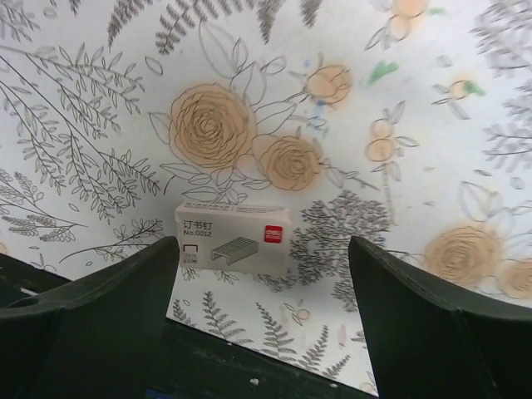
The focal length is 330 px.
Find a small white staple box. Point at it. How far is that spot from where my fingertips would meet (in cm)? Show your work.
Where the fingertips would meet: at (263, 245), depth ~ 14.9 cm
Small white staple box: at (233, 238), depth ~ 15.5 cm
Ahead = object depth - fingertip depth = 15.5 - 14.9 = 0.6 cm
Right of the fingertips ~ -1.4 cm
Down from the fingertips ~ -0.3 cm
Straight-line distance = sqrt(ahead**2 + right**2 + down**2) = sqrt(0.6**2 + (-1.4)**2 + (-0.3)**2) = 1.6 cm
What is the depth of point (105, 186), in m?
0.163
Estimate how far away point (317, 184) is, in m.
0.161
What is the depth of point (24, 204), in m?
0.168
